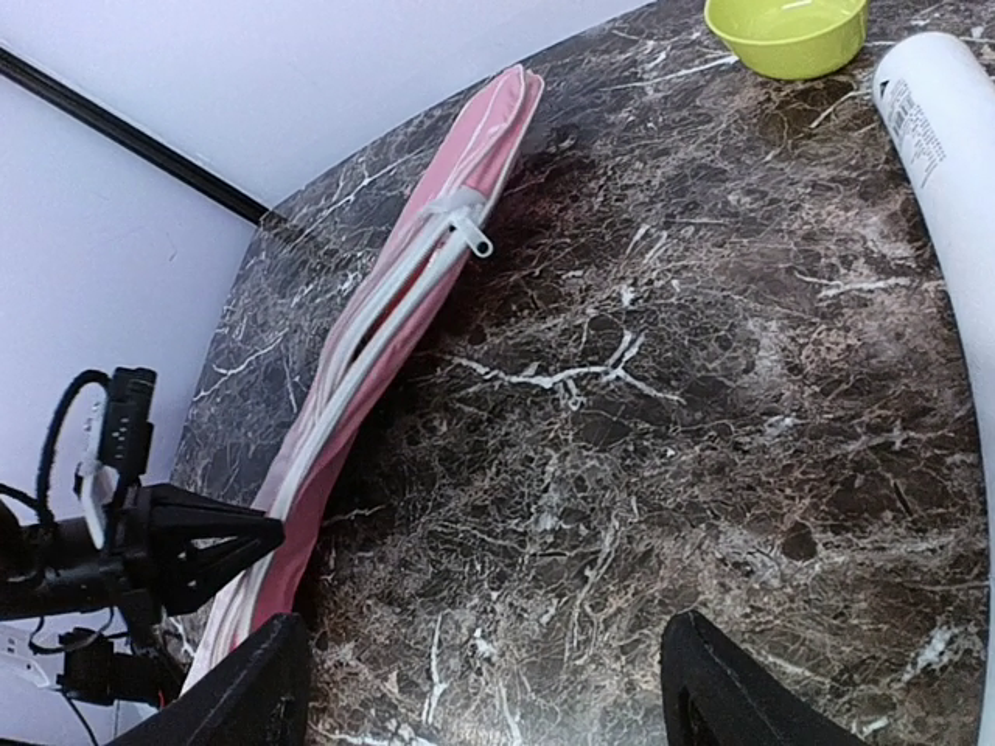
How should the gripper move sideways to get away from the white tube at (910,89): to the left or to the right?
Left

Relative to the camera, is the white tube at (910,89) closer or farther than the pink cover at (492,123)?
Closer

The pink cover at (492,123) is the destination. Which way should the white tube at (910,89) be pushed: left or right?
Left

